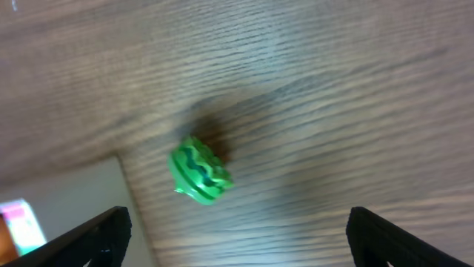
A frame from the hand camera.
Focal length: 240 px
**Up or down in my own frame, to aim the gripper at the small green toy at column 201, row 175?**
Down.

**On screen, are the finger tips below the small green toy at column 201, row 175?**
Yes.

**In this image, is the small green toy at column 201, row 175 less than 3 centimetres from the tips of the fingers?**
No.

